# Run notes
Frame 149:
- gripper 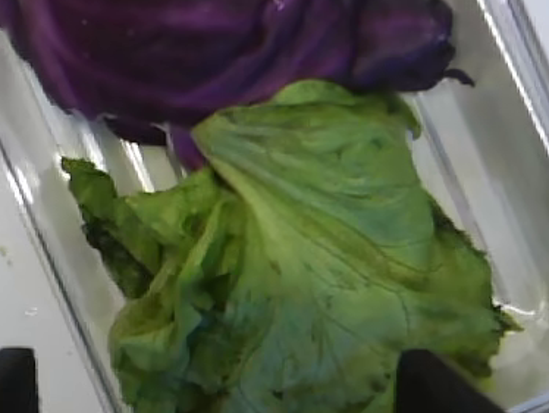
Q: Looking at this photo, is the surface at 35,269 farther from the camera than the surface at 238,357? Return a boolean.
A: True
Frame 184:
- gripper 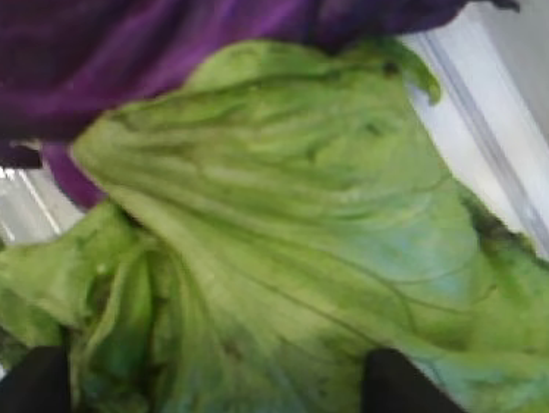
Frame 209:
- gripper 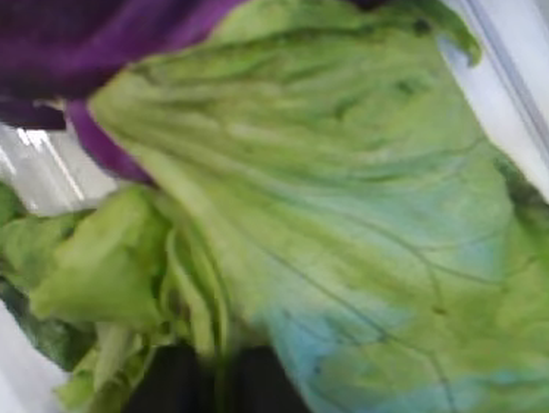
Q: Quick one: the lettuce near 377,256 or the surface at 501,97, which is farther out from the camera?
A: surface at 501,97
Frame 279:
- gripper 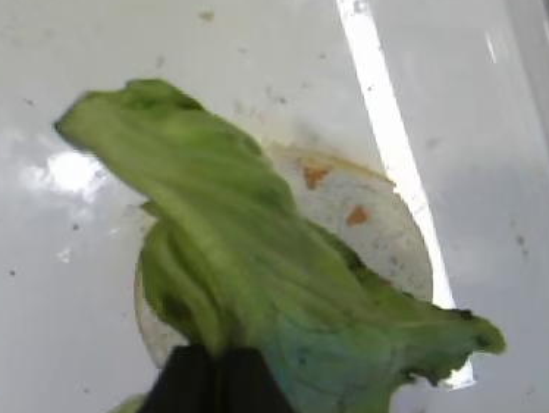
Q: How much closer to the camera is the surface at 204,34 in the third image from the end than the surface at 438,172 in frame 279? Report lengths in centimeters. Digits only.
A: 12.6
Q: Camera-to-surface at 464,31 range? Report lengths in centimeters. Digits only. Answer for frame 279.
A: 23.7
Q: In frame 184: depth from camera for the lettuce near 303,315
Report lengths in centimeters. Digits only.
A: 11.6
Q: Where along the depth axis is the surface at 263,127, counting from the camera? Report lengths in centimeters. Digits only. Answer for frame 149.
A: 19.1
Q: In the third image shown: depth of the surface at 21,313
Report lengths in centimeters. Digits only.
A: 13.5
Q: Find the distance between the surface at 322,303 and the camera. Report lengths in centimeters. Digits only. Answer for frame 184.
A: 11.7
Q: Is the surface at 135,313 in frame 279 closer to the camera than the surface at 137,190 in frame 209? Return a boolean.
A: False
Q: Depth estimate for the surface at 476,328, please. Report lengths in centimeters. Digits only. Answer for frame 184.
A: 12.8
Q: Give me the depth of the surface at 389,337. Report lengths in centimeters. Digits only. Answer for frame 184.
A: 11.9
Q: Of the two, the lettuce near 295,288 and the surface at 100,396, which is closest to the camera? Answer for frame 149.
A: lettuce near 295,288
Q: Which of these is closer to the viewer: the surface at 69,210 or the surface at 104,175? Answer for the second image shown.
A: surface at 104,175
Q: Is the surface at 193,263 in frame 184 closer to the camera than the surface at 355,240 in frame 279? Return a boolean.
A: True
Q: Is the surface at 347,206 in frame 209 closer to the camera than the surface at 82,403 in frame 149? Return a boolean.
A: True
